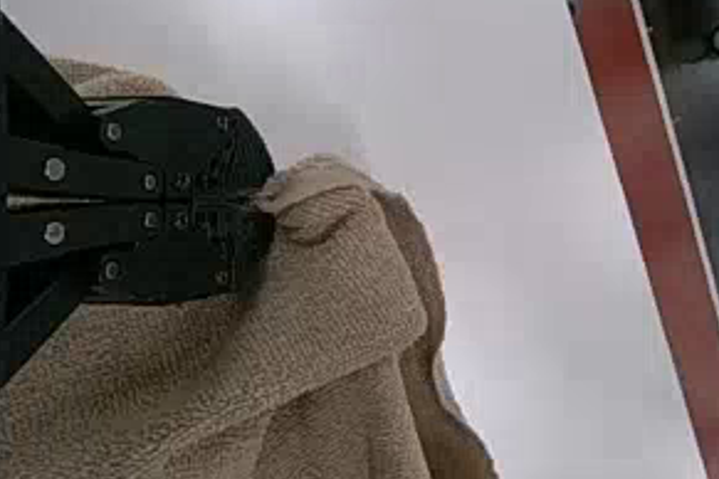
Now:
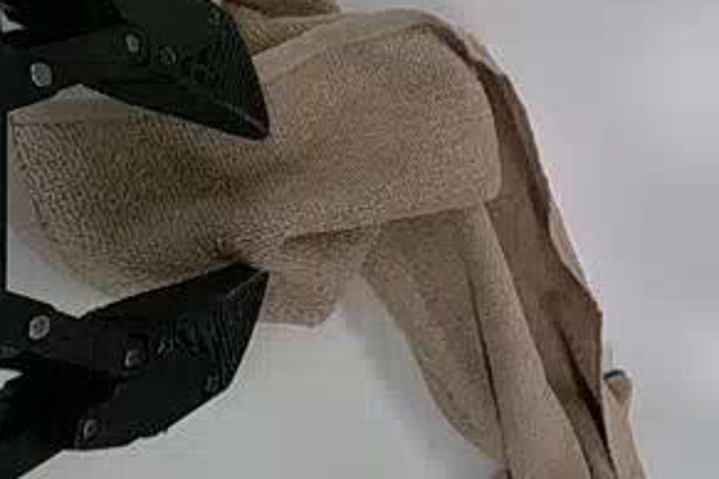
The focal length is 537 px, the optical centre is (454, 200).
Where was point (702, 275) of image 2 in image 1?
[657, 472]
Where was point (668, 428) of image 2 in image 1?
out of view
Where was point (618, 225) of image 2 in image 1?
[560, 457]
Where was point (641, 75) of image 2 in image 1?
[554, 295]
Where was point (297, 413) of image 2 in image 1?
out of view
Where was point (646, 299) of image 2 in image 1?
out of view
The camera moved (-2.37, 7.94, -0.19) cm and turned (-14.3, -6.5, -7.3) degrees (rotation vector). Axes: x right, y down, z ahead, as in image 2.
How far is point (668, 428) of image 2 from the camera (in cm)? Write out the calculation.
Same point in image 1: out of view, so can't triangulate
Estimated depth ~ 52.6 cm
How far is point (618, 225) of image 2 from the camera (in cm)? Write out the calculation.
Same point in image 1: (560, 457)
Lens distortion: small
With the camera's turn undone = (560, 457) rotated by (14.3, 6.5, 7.3) degrees = (590, 325)
Parallax in y = 325 - 225 = 100 px
Pixels from centre = 325 - 200 = 125 px
Depth = (focal length * move down - pixels from centre * move ahead) / parallax = (537 * 7.94 - 125 * (-0.19)) / 100 = (4263.78 - (-23.75)) / 100 = 4287.53 / 100 = 42.9 cm
